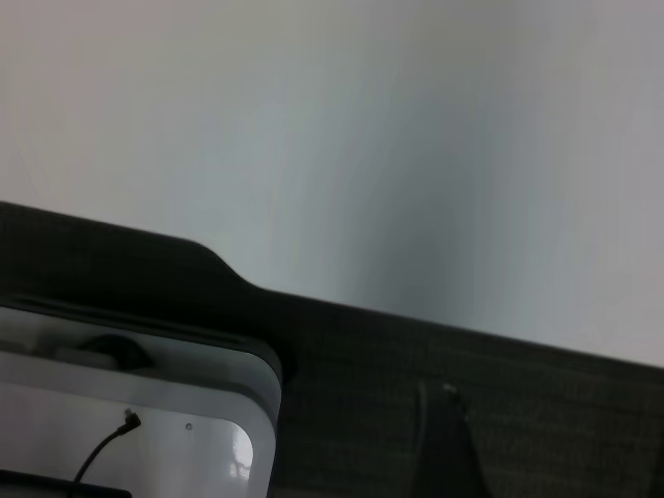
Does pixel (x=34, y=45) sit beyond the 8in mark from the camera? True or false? true
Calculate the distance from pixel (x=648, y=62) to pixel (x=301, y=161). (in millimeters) 255mm
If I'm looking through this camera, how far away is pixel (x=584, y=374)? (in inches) 56.1in
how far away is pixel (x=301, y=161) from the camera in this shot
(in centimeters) 45.0cm
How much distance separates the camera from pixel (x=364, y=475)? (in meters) 1.463m
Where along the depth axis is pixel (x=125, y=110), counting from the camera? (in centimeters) 44.2cm
